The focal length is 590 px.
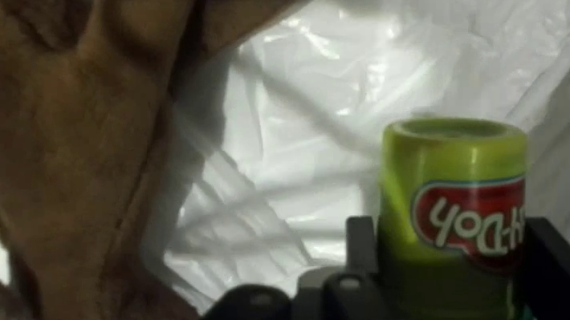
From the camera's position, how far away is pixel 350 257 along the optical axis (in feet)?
0.455

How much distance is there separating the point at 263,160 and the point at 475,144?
0.089m

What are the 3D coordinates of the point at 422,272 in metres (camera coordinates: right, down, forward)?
(0.033, 0.027, 0.140)

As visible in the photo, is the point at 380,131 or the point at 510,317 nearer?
the point at 510,317

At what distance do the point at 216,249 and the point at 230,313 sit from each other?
3.96 inches

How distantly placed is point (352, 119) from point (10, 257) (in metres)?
0.116

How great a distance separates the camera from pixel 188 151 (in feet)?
0.668

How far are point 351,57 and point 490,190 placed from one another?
73 millimetres

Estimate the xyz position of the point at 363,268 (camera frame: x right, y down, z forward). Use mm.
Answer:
(18, 25, 134)

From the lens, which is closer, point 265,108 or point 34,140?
point 34,140

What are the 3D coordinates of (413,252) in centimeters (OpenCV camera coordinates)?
(3.1, 2.2, 14.0)

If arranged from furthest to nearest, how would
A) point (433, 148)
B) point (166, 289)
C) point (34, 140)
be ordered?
point (166, 289) → point (34, 140) → point (433, 148)

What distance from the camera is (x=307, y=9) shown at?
0.184 metres

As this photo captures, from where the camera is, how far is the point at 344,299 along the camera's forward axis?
11.7cm

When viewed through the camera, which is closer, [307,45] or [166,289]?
[307,45]

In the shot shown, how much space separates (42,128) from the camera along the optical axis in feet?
0.504

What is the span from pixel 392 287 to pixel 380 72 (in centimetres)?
7.4

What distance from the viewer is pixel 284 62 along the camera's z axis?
19.1 cm

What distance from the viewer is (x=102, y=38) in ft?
0.510

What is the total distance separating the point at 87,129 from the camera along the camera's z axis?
155mm

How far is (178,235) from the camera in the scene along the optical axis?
0.694 ft

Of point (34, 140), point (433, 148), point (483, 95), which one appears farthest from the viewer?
point (483, 95)

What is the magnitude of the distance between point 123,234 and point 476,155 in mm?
102
